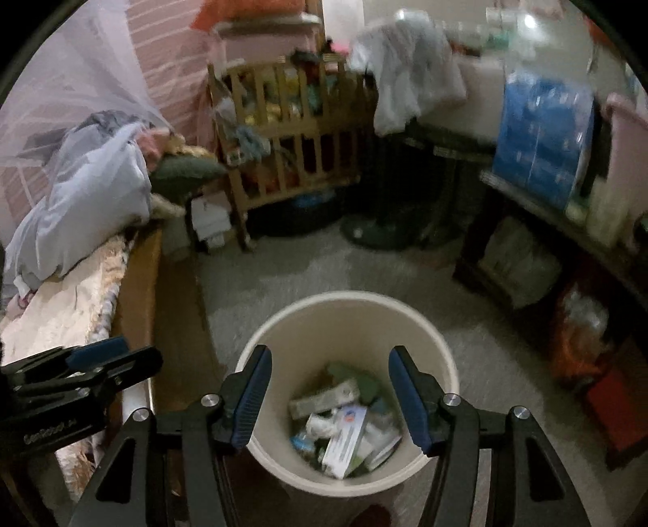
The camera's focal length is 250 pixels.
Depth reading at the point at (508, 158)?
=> 490 millimetres
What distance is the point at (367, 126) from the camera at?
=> 940 millimetres
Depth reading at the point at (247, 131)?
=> 766 millimetres
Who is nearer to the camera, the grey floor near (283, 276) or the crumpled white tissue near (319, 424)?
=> the crumpled white tissue
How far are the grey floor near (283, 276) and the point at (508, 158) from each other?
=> 875 millimetres
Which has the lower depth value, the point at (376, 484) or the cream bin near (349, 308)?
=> the point at (376, 484)
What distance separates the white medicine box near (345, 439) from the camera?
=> 362 millimetres
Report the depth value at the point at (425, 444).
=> 66 millimetres
